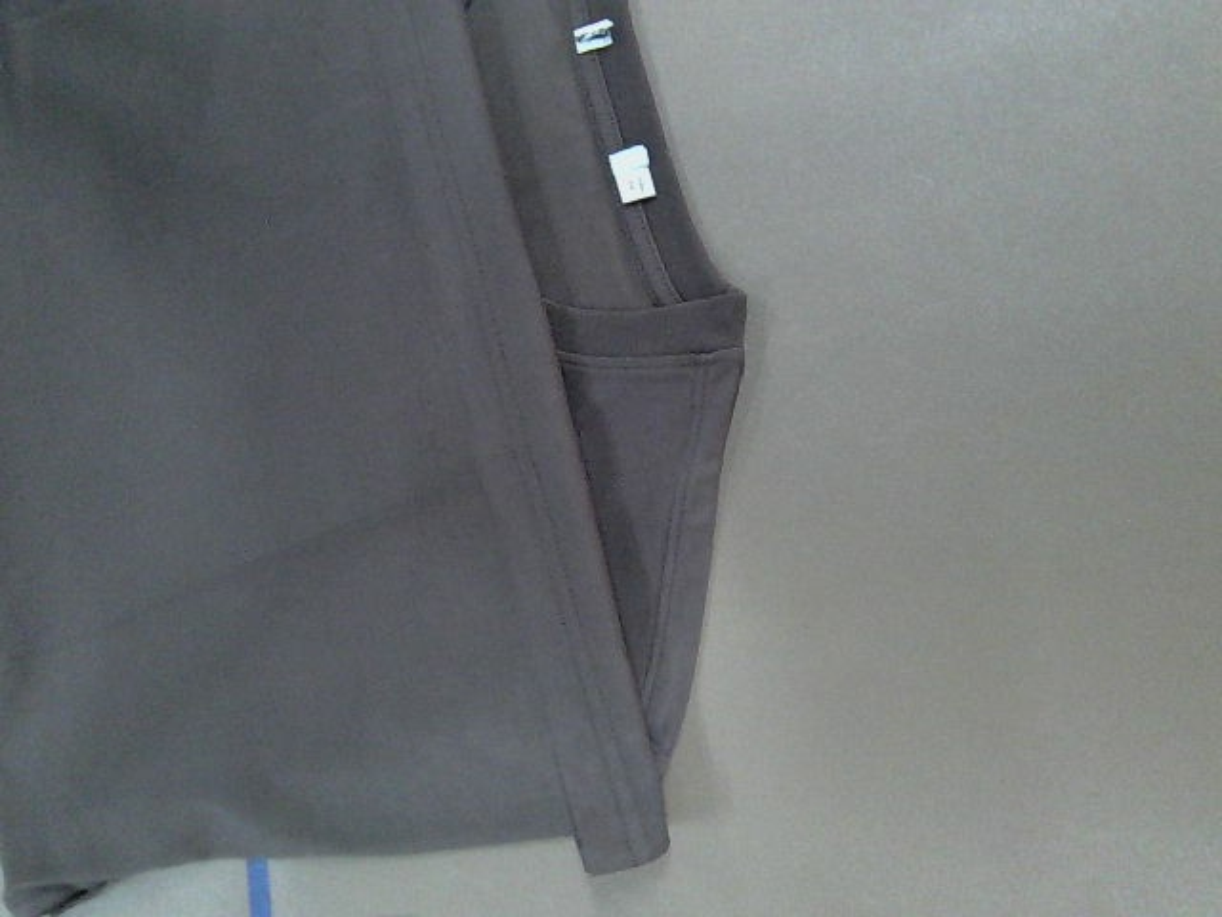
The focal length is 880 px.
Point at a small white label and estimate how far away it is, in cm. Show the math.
Pixel: (631, 163)
Edges: (626, 148), (640, 199)
Apparent size = √((640 − 626)² + (199 − 148)²) = 53 px
Real size ≈ 1.9 cm
Depth = focal length × real size ÷ apparent size = 880 × 1.9 ÷ 53 = 31.5 cm
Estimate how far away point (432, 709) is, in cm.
31.8
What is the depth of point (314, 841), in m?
0.33
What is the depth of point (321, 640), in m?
0.33
